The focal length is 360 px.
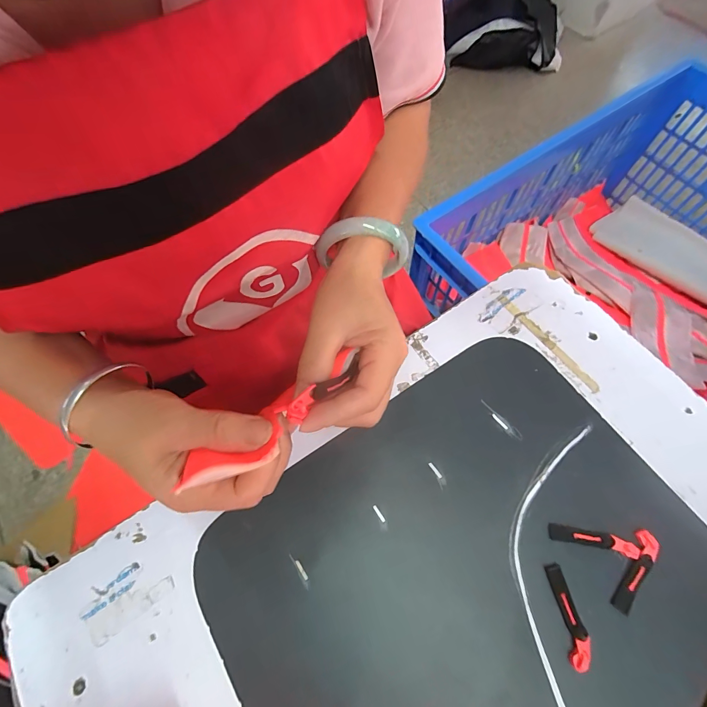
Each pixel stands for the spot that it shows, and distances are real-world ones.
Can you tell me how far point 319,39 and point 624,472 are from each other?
0.400 meters

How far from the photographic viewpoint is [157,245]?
7.92 inches

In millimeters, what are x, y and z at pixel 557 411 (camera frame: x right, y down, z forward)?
(194, 55, 342)

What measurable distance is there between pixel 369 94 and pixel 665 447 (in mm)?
383

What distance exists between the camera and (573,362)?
35.8cm

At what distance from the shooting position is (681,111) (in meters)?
0.813

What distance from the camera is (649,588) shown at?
0.283m

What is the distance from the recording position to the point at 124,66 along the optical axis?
14.2cm

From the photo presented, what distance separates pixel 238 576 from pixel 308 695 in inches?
3.85

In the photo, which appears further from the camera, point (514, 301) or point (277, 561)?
point (514, 301)

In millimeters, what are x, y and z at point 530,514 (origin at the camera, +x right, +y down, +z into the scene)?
(153, 139, 310)

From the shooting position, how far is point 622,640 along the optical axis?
27.4 cm

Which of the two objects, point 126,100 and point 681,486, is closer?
point 126,100

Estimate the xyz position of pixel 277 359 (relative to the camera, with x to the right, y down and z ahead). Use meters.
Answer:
(-0.076, 0.006, 0.357)

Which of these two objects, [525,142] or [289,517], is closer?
[289,517]

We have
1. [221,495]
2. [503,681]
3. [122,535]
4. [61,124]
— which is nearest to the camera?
[61,124]

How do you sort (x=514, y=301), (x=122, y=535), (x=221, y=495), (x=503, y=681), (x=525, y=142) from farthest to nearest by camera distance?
(x=525, y=142) → (x=514, y=301) → (x=122, y=535) → (x=503, y=681) → (x=221, y=495)

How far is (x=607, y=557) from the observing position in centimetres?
29.4

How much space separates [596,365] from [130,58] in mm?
417

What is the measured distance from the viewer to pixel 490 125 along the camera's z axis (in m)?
1.603

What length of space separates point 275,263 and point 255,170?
6.3cm

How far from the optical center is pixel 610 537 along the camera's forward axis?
0.975 ft

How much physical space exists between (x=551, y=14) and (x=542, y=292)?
197.9cm
